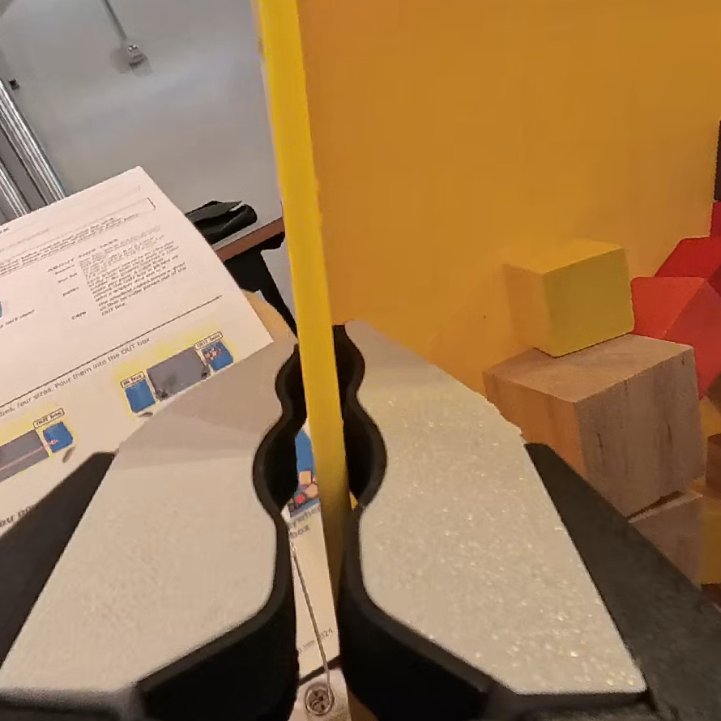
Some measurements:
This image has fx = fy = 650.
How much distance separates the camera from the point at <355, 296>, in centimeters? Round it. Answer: About 19 centimeters.
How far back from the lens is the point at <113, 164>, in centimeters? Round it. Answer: About 414 centimeters.
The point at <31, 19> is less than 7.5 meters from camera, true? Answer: Yes.
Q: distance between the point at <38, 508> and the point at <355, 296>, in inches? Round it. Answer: About 5 inches.
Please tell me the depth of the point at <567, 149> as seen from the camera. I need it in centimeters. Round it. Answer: About 20 centimeters.
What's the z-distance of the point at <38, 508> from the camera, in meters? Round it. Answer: About 0.08 meters.
